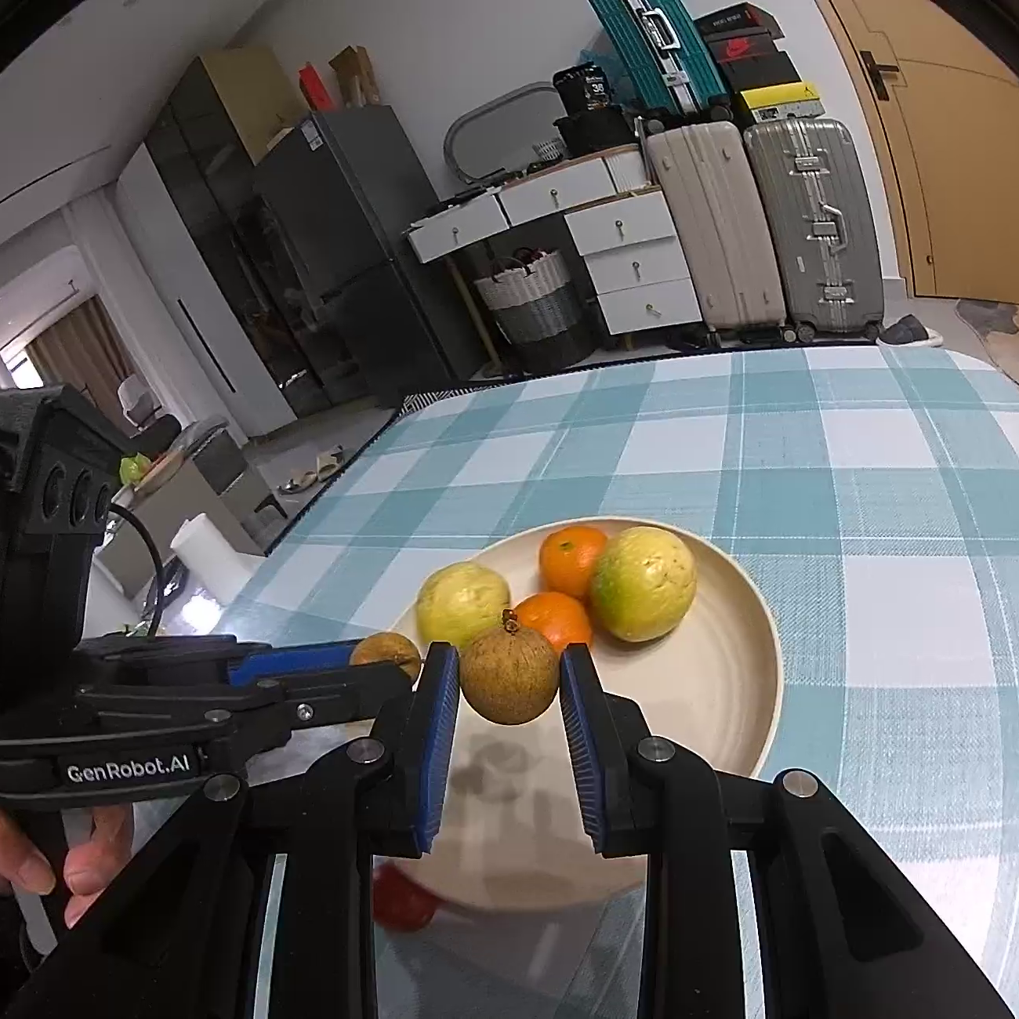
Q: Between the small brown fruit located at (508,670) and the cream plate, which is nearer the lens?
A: The small brown fruit
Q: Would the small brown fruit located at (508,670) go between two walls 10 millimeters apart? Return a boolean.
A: False
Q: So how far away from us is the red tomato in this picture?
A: Around 145 millimeters
